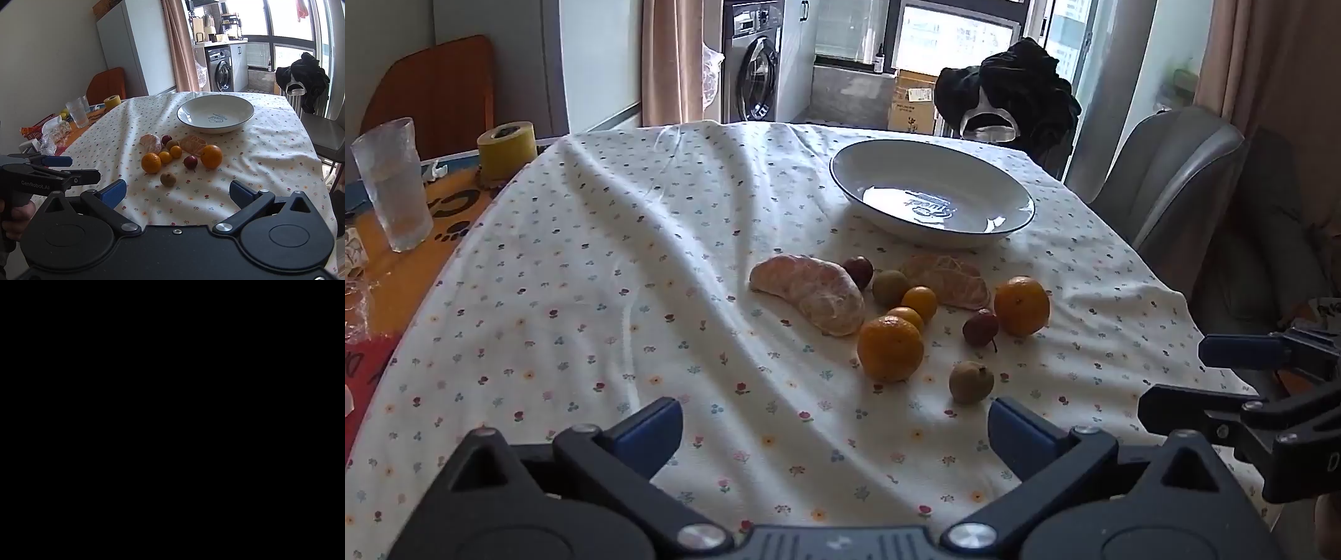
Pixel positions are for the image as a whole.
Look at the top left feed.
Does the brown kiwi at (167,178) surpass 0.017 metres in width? yes
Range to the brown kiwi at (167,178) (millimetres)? 271
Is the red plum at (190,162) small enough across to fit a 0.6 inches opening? no
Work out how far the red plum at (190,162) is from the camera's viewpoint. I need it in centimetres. 29.8
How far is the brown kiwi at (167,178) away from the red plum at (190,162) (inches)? 2.2
